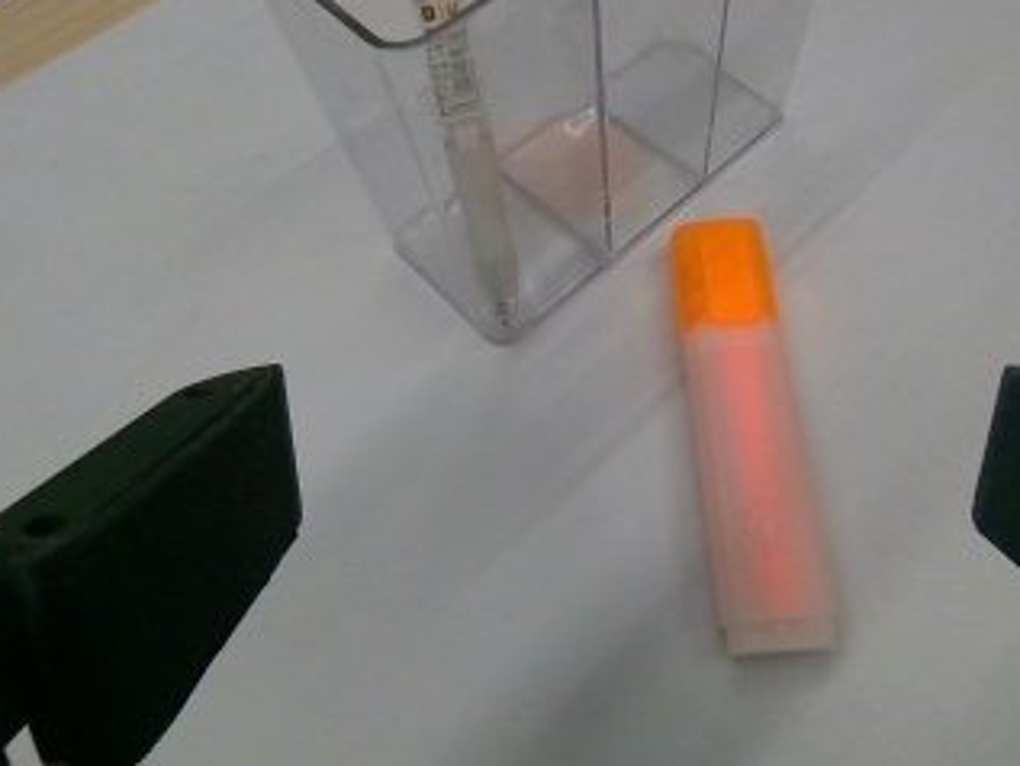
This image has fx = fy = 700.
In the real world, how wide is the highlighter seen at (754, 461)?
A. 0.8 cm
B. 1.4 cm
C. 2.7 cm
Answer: C.
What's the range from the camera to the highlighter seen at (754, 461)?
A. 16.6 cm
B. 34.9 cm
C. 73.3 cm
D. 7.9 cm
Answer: A.
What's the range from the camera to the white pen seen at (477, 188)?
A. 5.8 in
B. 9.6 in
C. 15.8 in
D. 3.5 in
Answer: A.
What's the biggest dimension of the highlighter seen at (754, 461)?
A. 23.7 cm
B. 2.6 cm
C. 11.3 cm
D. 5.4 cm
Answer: C.
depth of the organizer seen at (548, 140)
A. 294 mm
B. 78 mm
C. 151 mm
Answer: C.
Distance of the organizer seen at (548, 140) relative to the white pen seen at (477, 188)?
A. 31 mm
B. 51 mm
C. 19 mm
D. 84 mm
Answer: C.
